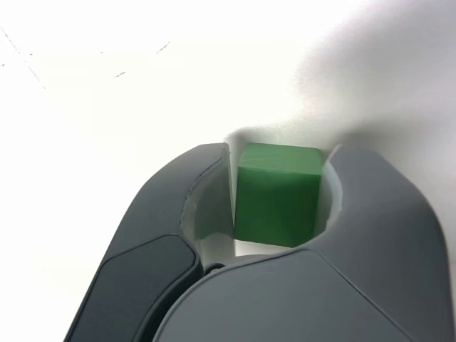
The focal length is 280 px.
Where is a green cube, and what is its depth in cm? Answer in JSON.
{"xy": [277, 194], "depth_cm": 11.9}
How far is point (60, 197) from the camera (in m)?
0.203
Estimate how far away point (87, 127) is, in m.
0.175
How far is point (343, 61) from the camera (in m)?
0.132
